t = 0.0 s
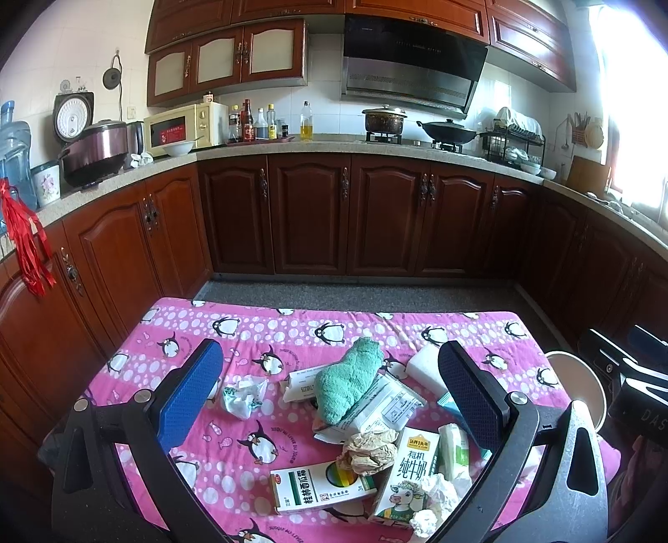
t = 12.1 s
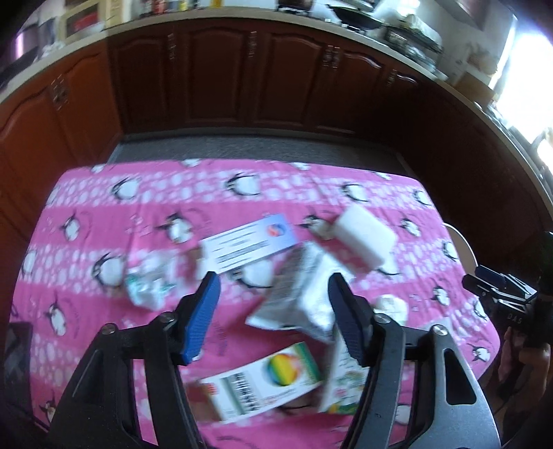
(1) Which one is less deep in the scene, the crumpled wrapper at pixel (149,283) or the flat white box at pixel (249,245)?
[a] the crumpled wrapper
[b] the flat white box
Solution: [a]
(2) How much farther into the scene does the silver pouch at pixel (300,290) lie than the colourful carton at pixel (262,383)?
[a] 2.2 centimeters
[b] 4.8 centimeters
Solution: [b]
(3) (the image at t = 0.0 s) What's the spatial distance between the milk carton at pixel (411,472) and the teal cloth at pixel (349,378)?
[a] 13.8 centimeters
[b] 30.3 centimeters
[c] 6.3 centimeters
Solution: [a]
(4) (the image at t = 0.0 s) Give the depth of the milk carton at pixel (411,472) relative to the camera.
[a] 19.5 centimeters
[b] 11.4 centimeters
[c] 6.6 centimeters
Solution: [a]
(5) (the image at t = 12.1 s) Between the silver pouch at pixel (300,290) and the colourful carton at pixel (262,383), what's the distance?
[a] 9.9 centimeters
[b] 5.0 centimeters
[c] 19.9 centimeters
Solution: [a]
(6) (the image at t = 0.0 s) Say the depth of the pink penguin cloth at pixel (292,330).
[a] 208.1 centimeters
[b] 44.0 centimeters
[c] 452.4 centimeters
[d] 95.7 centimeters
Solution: [b]
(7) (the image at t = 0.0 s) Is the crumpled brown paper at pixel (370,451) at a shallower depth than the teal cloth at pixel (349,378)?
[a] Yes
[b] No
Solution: [a]
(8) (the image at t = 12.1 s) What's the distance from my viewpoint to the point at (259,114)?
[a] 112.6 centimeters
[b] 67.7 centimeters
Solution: [a]
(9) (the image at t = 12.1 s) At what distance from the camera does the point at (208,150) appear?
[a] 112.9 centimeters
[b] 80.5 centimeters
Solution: [a]
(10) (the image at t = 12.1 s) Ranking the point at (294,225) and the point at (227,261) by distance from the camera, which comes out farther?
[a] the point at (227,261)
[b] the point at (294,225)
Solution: [b]
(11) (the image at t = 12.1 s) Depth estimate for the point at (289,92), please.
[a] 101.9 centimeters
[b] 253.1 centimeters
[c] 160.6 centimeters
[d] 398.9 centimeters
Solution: [a]
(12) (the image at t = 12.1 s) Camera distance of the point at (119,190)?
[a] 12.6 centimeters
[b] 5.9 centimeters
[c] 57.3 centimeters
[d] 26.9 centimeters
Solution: [d]
